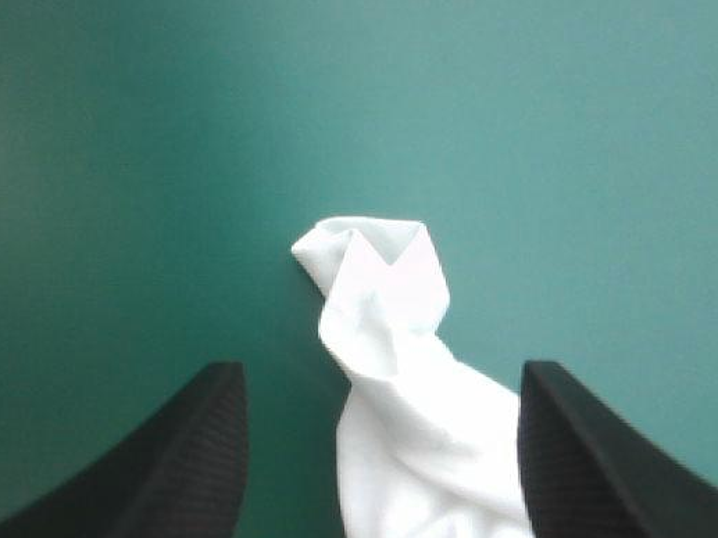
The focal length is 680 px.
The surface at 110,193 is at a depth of 22 centimetres.
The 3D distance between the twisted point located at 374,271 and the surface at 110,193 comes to 9 centimetres.
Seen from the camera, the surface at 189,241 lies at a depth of 22 centimetres.
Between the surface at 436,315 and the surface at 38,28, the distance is 16 centimetres.
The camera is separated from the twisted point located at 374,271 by 20 centimetres.
